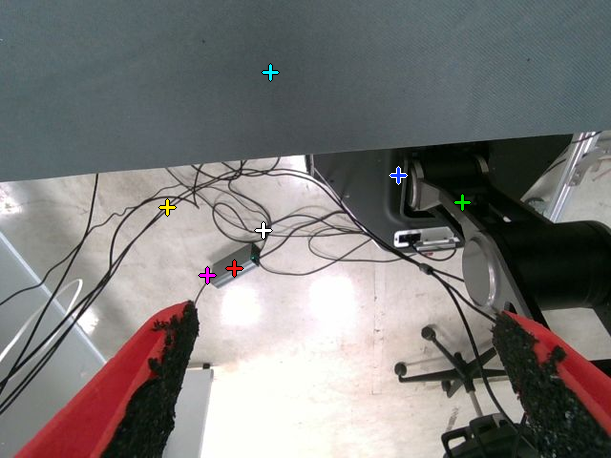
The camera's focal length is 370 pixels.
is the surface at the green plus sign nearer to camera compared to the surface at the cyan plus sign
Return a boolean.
False
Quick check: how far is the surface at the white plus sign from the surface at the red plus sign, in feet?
Approx. 0.6 ft
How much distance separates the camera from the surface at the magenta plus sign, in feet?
Approx. 5.0 ft
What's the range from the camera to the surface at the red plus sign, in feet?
Approx. 4.5 ft
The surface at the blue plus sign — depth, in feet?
Approx. 3.0 ft
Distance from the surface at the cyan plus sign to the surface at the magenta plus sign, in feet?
Approx. 4.7 ft
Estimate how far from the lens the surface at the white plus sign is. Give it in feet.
Approx. 4.6 ft
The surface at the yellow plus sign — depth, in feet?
Approx. 4.2 ft
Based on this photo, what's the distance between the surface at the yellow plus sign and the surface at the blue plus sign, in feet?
Approx. 2.7 ft
